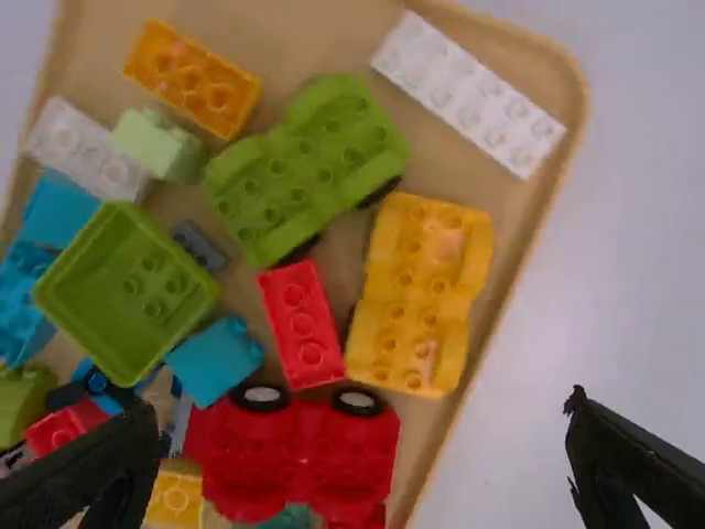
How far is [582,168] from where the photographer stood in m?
0.220

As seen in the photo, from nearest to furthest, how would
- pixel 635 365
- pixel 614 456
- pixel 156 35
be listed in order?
pixel 614 456
pixel 156 35
pixel 635 365

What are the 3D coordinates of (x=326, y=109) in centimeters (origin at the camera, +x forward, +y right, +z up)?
(19.9, -1.6, 7.4)

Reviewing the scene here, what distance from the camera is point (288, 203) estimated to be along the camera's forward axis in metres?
0.205

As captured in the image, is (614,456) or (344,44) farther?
(344,44)

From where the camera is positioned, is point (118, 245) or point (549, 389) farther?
point (549, 389)

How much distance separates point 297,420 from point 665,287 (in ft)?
0.659

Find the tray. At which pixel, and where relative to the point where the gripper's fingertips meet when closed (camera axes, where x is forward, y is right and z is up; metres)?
[331,34], offset (0.125, -0.016, 0.155)

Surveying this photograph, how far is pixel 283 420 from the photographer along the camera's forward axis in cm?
20.7

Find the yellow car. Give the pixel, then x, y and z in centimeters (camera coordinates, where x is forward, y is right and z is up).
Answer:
(418, 293), at (20.7, 2.7, -1.2)

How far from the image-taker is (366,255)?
9.03 inches

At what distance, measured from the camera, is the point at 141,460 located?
87mm

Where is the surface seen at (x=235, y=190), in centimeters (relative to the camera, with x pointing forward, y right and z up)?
(20.9, -6.2, 3.8)

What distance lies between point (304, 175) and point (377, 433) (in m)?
0.129

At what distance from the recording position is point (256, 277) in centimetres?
23.3

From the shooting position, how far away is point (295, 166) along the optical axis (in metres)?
0.204

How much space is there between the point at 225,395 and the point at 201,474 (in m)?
0.046

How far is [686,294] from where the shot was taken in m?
0.222

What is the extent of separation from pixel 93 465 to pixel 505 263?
19.8 centimetres
